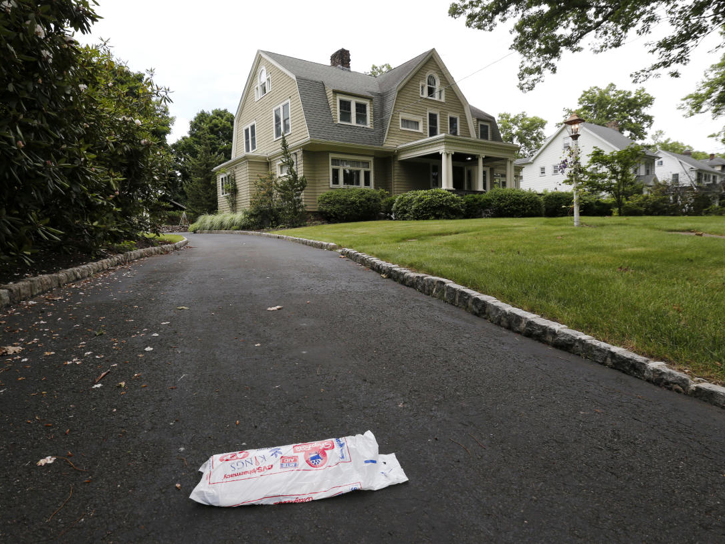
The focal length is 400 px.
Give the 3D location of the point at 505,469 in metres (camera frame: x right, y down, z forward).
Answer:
(0.64, 0.89, 1.82)

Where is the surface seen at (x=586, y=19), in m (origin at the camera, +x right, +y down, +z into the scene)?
(4.51, -5.10, 8.16)

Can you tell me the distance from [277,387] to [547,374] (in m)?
1.86

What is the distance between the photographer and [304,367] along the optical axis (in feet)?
9.56

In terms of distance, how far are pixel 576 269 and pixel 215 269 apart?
18.6ft

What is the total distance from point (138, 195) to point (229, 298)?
5.87 metres

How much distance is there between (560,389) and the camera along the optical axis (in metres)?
2.61

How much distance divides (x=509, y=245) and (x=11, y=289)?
7410 millimetres

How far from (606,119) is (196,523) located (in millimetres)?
61749

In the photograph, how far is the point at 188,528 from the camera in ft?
4.80

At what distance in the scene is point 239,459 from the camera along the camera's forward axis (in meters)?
1.81

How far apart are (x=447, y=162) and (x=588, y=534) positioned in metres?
18.5

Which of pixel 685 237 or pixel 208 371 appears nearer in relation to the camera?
pixel 208 371

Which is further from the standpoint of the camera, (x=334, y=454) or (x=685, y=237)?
(x=685, y=237)

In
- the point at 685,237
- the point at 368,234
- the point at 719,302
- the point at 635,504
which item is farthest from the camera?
the point at 368,234

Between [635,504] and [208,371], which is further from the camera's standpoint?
[208,371]

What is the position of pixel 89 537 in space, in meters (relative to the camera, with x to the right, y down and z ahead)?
(-0.97, 0.95, 1.41)

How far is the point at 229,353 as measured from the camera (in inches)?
124

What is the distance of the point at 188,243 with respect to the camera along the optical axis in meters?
13.0

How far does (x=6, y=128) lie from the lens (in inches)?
170

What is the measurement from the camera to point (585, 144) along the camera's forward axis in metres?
35.7

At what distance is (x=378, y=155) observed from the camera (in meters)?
20.8

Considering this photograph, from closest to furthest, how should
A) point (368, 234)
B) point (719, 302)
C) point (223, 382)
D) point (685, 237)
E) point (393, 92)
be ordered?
1. point (223, 382)
2. point (719, 302)
3. point (685, 237)
4. point (368, 234)
5. point (393, 92)
